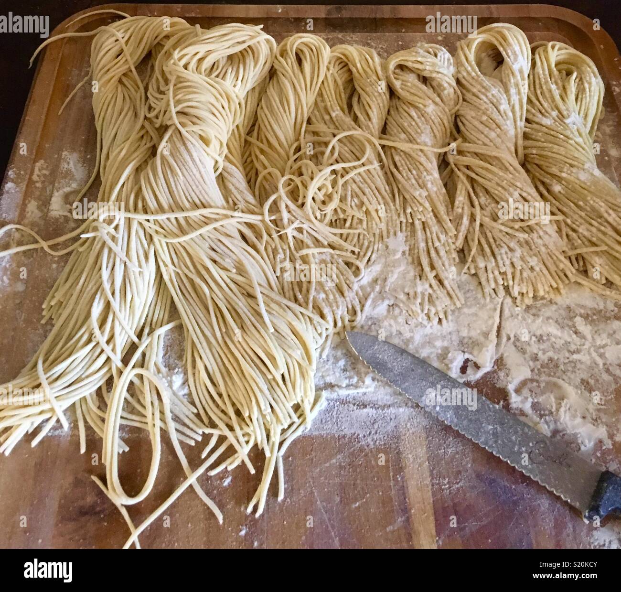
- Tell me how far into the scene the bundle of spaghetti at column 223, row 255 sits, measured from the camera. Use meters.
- Roughly 0.540 metres
